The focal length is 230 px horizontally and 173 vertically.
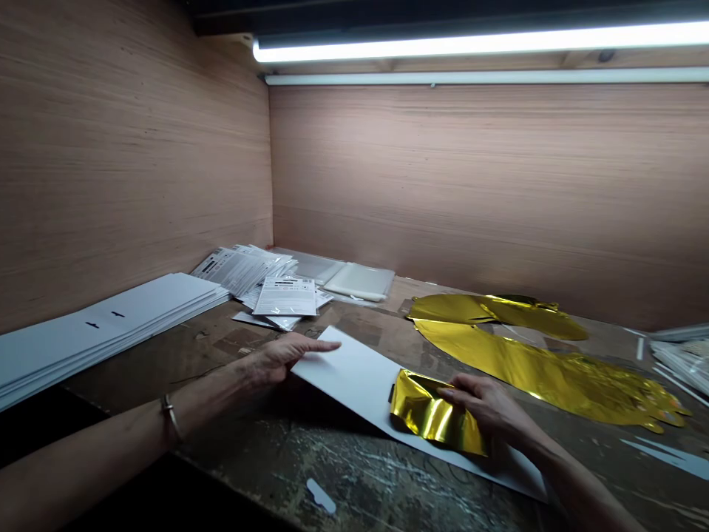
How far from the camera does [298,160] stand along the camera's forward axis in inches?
24.10

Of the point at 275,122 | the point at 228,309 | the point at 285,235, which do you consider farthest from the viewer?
the point at 285,235

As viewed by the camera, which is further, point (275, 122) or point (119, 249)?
point (275, 122)

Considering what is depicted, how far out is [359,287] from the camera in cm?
59.1

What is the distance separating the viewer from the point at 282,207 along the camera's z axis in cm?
72.0

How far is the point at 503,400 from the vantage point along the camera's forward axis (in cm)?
27.2

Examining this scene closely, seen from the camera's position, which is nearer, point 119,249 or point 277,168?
point 119,249

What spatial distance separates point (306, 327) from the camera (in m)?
0.44

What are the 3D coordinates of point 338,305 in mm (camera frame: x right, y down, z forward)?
(-37, 119, 526)

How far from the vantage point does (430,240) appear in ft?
2.04

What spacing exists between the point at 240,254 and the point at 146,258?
0.565 feet

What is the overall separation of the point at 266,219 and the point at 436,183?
0.51 meters

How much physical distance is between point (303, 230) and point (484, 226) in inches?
19.88

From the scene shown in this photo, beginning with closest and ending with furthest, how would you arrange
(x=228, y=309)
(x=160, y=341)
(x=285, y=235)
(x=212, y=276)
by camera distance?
(x=160, y=341) < (x=228, y=309) < (x=212, y=276) < (x=285, y=235)

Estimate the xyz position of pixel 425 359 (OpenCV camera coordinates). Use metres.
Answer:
(0.120, 0.212, 0.400)

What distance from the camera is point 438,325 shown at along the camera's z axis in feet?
1.61

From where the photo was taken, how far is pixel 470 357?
1.365 feet

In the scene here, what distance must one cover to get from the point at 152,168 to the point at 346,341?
50.8 centimetres

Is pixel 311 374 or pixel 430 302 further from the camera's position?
pixel 430 302

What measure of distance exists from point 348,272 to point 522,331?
0.45 m

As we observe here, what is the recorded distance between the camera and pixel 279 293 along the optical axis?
500mm

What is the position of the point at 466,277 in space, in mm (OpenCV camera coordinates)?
(308, 42, 651)

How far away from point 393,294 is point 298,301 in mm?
248
